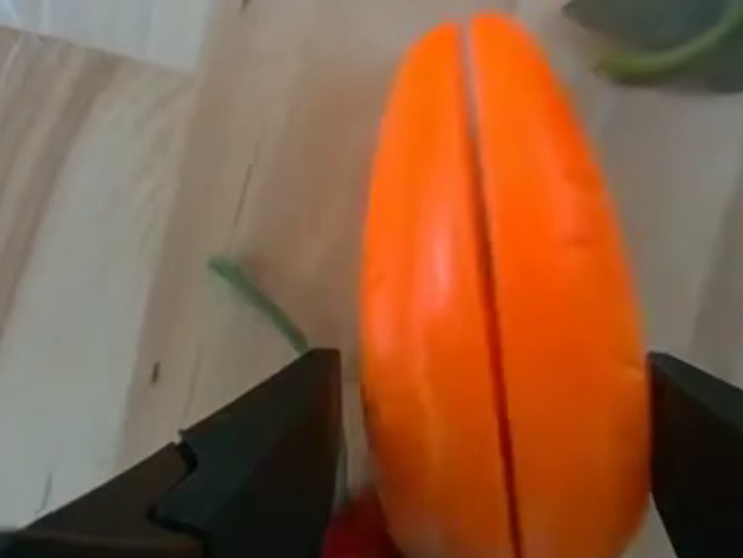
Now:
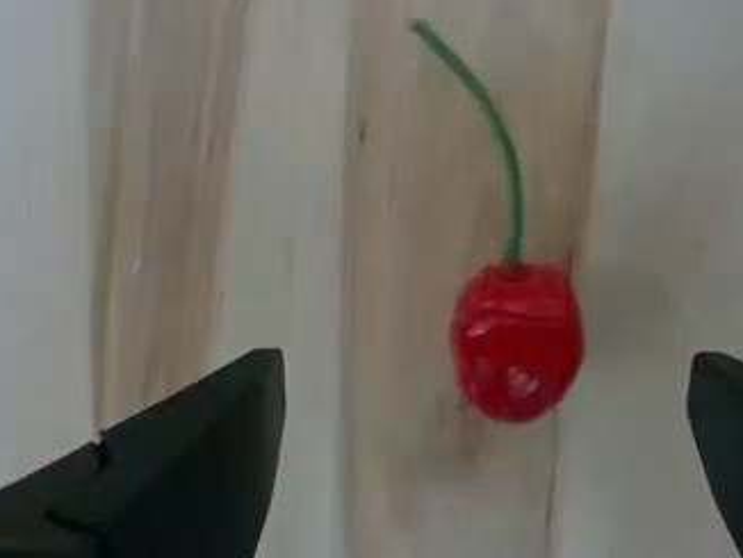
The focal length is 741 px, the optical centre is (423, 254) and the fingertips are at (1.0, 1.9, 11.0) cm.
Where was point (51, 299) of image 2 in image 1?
out of view
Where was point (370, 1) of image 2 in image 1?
[185, 237]
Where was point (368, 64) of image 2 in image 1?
[171, 304]
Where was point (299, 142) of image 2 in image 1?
[78, 373]
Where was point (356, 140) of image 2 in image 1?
[146, 382]
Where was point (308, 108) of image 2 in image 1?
[94, 338]
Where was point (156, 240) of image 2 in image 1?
out of view
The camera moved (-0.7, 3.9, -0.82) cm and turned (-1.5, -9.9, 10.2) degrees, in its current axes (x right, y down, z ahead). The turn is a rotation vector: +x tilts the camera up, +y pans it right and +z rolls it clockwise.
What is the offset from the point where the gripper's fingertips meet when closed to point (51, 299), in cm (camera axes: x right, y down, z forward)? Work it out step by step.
In image 1: out of view, so can't triangulate
Estimated depth ≈ 12.3 cm
Right of the camera = (x − centre x) × depth ÷ focal length = (51 − 423) × 12.3 ÷ 741 = -6.2 cm
Down from the camera = (y − centre y) × depth ÷ focal length = (299 − 254) × 12.3 ÷ 741 = 0.7 cm
From the fingertips = (right, down, depth) − fingertips = (-6.2, 0.7, 12.3) − (1.0, 1.9, 11.0) = (-7.2, -1.2, 1.3) cm
Between the fingers? no
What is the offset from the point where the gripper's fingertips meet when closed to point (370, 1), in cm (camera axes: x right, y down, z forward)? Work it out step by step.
In image 1: (185, 237)
Lens distortion: small
With the camera's turn undone = (185, 237) rotated by (1.5, 9.9, -10.2) degrees = (318, 248)
Shift in y = 248 − 1 = 247 px
Pixels from centre = 248 − 254 = -6 px
Depth = (focal length × move down − pixels from centre × move ahead) ÷ shift = (741 × 3.9 − (-6) × (-0.82)) ÷ 247 = (2889.9 − 4.92) ÷ 247 = 2884.98 ÷ 247 = 11.7 cm
Right of the camera = (x − centre x) × depth ÷ focal length = (370 − 423) × 11.7 ÷ 741 = -0.8 cm
Down from the camera = (y − centre y) × depth ÷ focal length = (1 − 254) × 11.7 ÷ 741 = -4.0 cm
From the fingertips = (right, down, depth) − fingertips = (-0.8, -4.0, 11.7) − (1.0, 1.9, 11.0) = (-1.8, -5.9, 0.7) cm
Between the fingers? no
